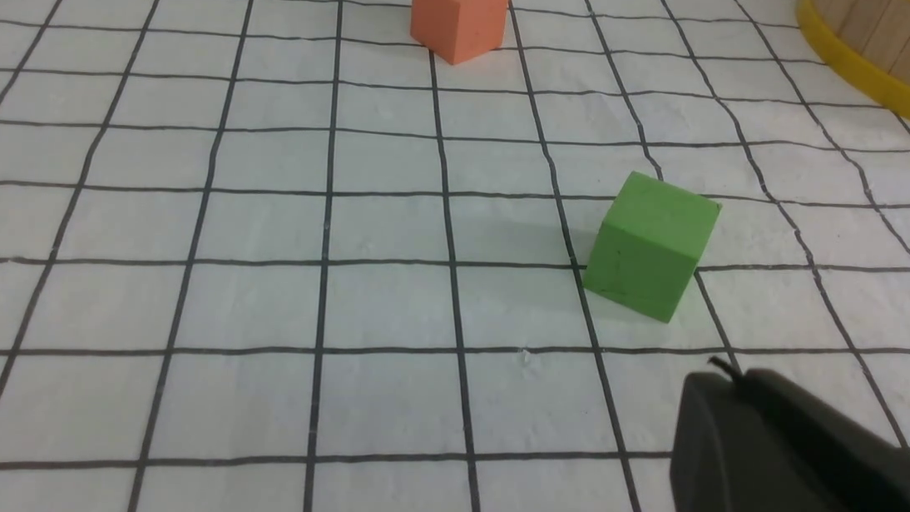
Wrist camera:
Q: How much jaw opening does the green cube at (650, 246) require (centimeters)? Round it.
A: 3 centimeters
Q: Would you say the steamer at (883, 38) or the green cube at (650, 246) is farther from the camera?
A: the steamer
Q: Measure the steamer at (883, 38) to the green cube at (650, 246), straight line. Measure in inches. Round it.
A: 9 inches
